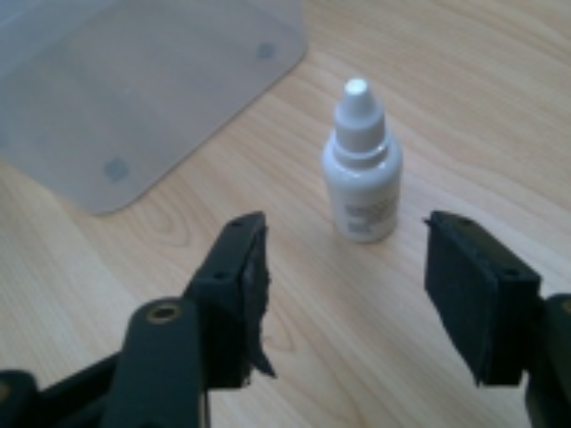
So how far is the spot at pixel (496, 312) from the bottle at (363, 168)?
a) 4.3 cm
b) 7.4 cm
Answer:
b) 7.4 cm
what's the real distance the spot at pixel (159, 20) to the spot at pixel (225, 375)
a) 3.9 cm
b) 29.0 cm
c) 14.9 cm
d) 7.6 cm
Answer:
c) 14.9 cm
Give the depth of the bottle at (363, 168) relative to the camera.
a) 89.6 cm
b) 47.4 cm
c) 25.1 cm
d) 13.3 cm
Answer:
d) 13.3 cm
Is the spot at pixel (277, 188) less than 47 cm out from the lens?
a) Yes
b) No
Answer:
a) Yes
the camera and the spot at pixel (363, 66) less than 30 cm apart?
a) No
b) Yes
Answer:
b) Yes
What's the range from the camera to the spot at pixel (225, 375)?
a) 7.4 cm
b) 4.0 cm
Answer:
a) 7.4 cm
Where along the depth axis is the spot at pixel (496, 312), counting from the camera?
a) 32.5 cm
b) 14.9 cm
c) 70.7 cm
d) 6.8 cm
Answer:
d) 6.8 cm
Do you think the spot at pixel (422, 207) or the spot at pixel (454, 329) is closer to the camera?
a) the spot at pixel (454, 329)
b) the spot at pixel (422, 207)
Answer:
a) the spot at pixel (454, 329)
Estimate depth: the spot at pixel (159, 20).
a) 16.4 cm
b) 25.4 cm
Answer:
a) 16.4 cm
